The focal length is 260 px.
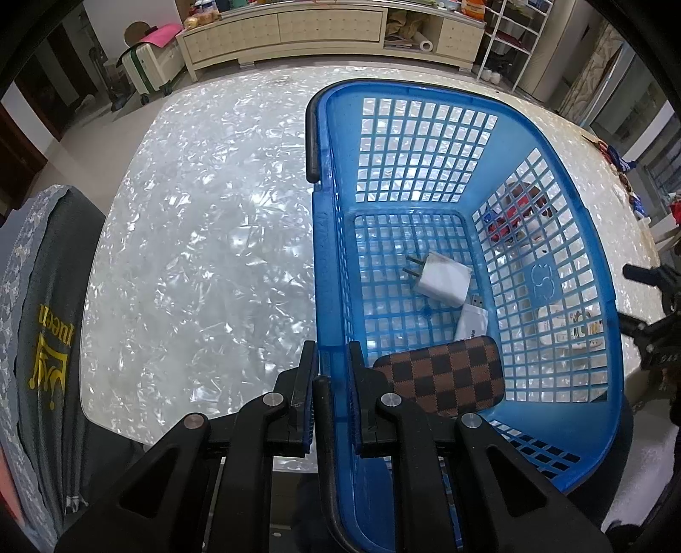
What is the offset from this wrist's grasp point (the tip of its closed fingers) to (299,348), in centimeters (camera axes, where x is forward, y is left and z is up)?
(8.1, 3.0, -2.1)

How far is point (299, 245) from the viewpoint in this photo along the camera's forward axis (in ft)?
0.789

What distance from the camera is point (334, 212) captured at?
0.353 ft

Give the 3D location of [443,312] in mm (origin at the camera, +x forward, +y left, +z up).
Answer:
(221, -97, -27)

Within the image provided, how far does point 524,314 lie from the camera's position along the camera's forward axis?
0.177 m

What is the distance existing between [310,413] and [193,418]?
0.037 meters

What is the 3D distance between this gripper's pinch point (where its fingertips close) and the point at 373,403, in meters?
0.055

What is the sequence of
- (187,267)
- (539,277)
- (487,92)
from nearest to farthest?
(539,277), (187,267), (487,92)

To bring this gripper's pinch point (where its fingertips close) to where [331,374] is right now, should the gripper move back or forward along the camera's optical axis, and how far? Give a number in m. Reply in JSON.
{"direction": "back", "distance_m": 0.038}

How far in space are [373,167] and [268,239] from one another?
117mm

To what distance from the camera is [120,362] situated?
199 millimetres

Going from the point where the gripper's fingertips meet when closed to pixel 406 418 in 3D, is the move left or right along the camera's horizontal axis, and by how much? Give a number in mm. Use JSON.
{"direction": "right", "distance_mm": 21}

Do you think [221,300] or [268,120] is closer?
[221,300]

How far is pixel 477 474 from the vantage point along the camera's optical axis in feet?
0.145

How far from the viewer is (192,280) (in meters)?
0.229

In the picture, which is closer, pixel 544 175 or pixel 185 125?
pixel 544 175

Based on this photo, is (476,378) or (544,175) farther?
(476,378)

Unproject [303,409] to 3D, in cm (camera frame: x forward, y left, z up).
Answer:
(7.3, 1.0, -3.9)

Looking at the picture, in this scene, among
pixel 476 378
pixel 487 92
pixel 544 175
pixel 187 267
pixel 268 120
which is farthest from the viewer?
pixel 487 92

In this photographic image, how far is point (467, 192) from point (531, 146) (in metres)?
0.088

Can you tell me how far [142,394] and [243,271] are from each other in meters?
0.169

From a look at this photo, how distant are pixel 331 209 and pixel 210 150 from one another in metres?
0.280

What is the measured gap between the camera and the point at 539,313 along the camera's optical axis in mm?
158

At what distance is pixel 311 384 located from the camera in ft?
0.281

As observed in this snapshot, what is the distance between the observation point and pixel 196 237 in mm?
243

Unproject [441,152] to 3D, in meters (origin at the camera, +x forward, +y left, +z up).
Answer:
(0.184, -0.087, 0.107)

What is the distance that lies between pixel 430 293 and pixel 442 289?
0.037 ft
